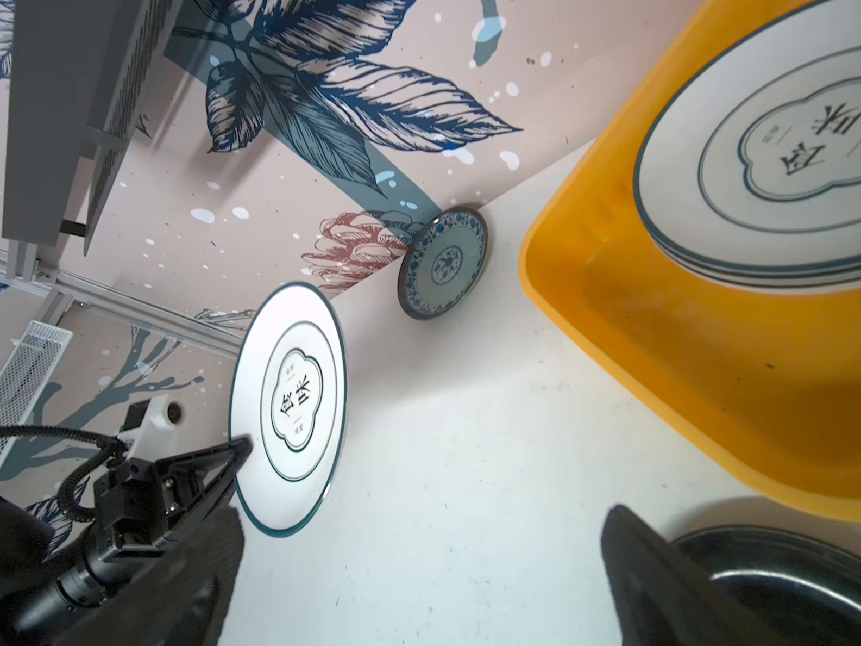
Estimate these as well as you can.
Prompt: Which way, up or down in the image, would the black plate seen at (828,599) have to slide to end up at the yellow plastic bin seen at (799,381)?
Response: up

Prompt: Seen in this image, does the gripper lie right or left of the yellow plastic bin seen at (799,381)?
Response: left

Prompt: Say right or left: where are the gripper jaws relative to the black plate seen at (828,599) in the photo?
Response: left

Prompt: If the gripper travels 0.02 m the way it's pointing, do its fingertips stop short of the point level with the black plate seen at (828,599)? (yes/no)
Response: yes

